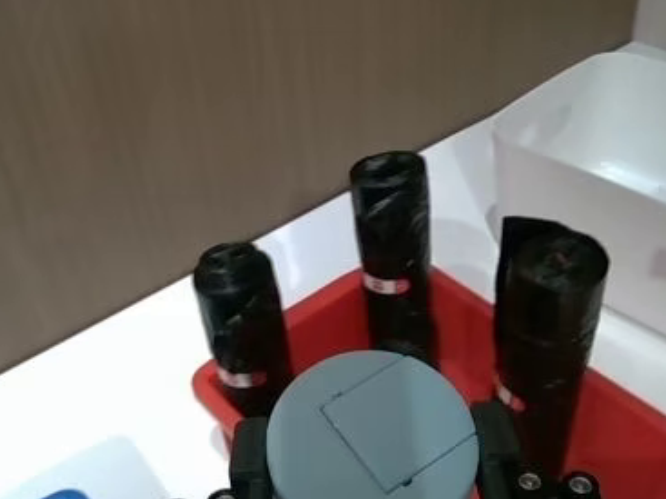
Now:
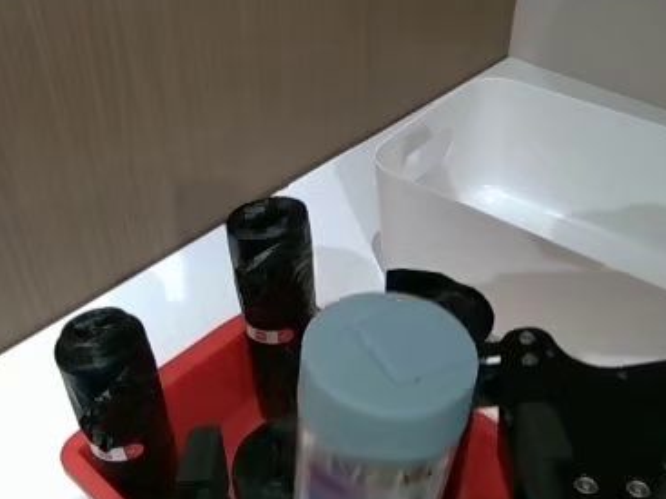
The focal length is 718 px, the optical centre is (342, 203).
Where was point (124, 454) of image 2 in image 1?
[249, 380]
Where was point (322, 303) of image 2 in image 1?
[436, 269]
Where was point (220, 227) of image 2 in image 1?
[339, 197]
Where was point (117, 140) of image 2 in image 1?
[247, 107]
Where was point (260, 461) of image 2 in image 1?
hidden
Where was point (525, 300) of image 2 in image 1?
[642, 267]
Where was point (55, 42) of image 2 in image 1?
[195, 13]
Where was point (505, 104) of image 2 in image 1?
[627, 78]
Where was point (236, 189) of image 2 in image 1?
[356, 161]
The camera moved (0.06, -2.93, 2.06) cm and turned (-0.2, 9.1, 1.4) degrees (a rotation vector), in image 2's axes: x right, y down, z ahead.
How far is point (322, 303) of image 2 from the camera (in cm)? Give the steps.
In image 1: (436, 269)
Lens distortion: small
With the camera's turn undone = (436, 269) rotated by (0.2, -9.1, -1.4) degrees = (323, 265)
Shift in y = 265 - 303 = -38 px
Pixels from centre = 265 - 203 = 62 px
Depth = (focal length × move down - pixels from centre × move ahead) / shift = (718 × (-2.93) - 62 × 2.06) / (-38) = (-2103.74 - 127.72) / (-38) = -2231.46 / (-38) = 58.7 cm
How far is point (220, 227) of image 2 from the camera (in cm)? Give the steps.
In image 1: (339, 197)
Lens distortion: small
With the camera's turn undone = (339, 197) rotated by (0.2, -9.1, -1.4) degrees = (224, 196)
Shift in y = 196 - 227 = -31 px
Pixels from centre = 196 - 203 = -7 px
Depth = (focal length × move down - pixels from centre × move ahead) / shift = (718 × (-2.93) - (-7) × 2.06) / (-31) = (-2103.74 - (-14.42)) / (-31) = -2089.32 / (-31) = 67.4 cm
